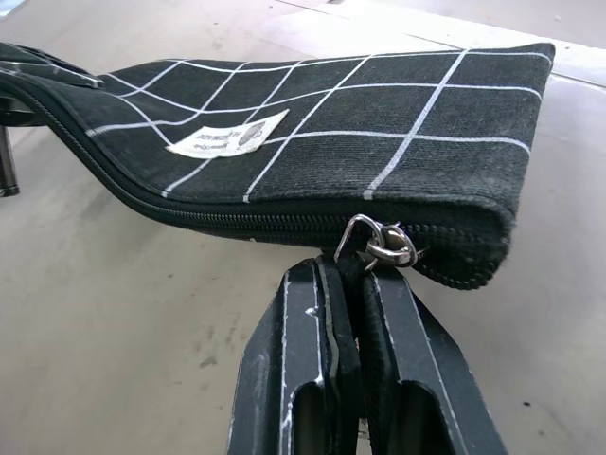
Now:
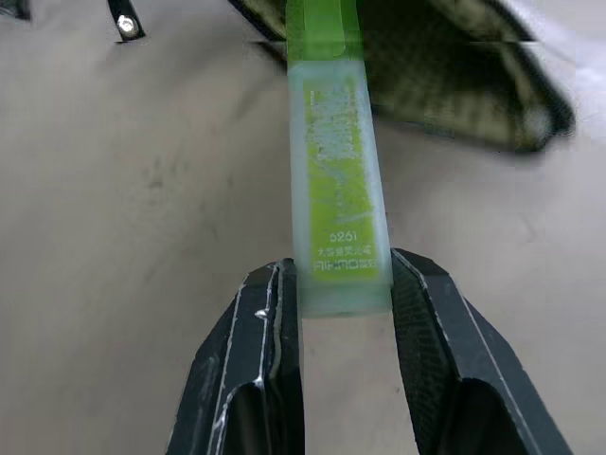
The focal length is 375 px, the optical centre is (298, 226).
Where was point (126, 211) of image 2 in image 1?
[179, 398]
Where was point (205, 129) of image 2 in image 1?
[270, 284]
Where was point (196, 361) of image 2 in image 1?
on the gripper
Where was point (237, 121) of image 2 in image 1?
hidden
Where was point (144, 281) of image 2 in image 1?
out of view
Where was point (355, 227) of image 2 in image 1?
out of view
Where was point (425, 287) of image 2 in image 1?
on the gripper
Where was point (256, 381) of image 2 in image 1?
on the gripper
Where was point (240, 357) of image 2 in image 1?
on the gripper
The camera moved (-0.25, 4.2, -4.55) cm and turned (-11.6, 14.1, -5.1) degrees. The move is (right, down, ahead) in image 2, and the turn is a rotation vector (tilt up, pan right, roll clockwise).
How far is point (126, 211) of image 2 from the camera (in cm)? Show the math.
Match in image 1: (179, 398)
Lens distortion: small
Without the rotation = (179, 398) rotated by (11.6, -14.1, 5.1) degrees = (66, 311)
Disparity in y = 311 − 211 = 100 px
Pixels from centre = 311 − 226 = 85 px
Depth = (focal length × move down − pixels from centre × move ahead) ÷ disparity = (375 × 4.2 − 85 × (-4.55)) ÷ 100 = (1575 − (-386.75)) ÷ 100 = 1961.75 ÷ 100 = 19.6 cm
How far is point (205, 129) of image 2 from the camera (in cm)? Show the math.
Match in image 1: (270, 284)
Lens distortion: small
Without the rotation = (270, 284) rotated by (11.6, -14.1, 5.1) degrees = (172, 201)
Disparity in y = 201 − 129 = 72 px
Pixels from centre = 201 − 226 = -25 px
Depth = (focal length × move down − pixels from centre × move ahead) ÷ disparity = (375 × 4.2 − (-25) × (-4.55)) ÷ 72 = (1575 − 113.75) ÷ 72 = 1461.25 ÷ 72 = 20.3 cm
